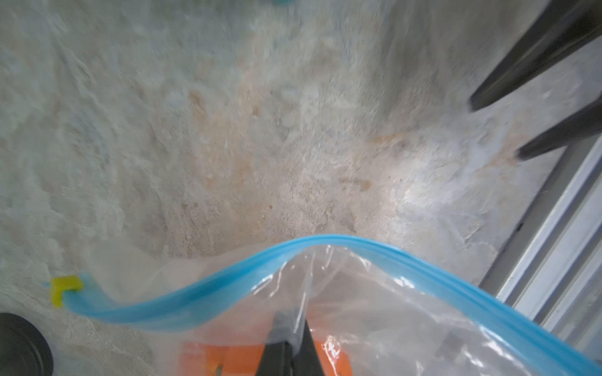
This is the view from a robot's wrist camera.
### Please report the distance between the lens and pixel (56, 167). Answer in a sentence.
In camera coordinates, pixel (56, 167) has a depth of 9.0 inches.

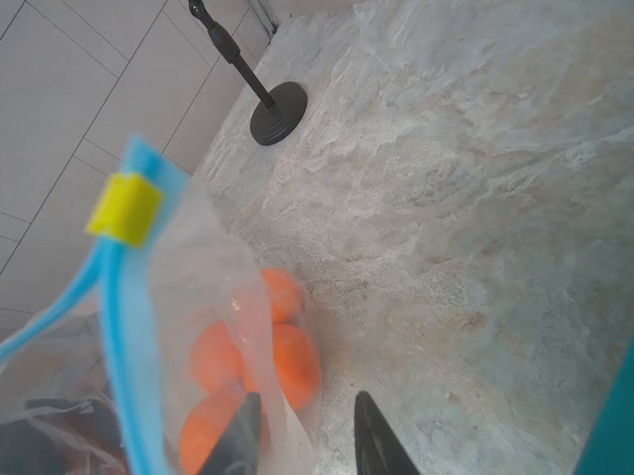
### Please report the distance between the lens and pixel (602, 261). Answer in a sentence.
In camera coordinates, pixel (602, 261) has a depth of 8.3 inches.

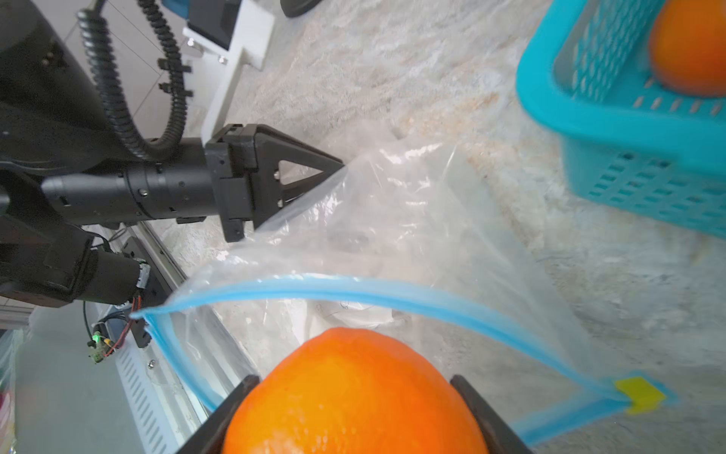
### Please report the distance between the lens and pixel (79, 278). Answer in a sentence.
In camera coordinates, pixel (79, 278) has a depth of 12.1 inches.

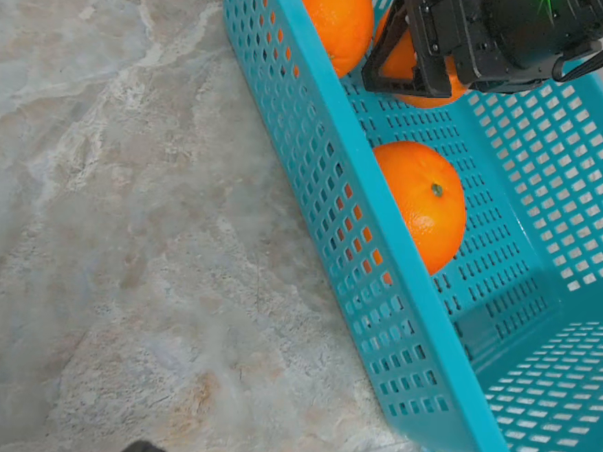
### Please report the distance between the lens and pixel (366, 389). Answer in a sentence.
In camera coordinates, pixel (366, 389) has a depth of 10.2 inches.

